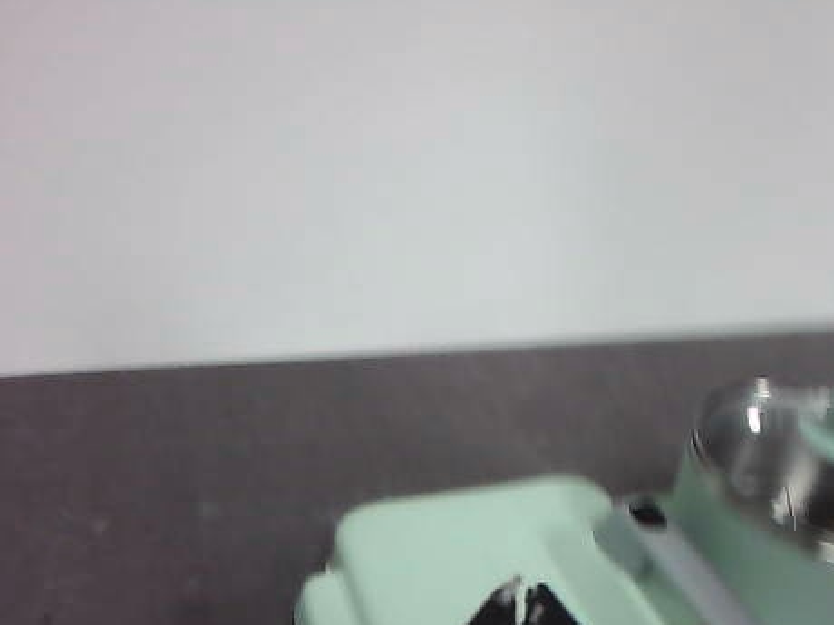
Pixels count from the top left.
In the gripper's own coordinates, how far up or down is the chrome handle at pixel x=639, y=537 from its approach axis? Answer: 129 mm down
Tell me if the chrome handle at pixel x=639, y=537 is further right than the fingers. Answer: Yes
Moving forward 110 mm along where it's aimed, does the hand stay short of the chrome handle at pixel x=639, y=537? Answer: Yes
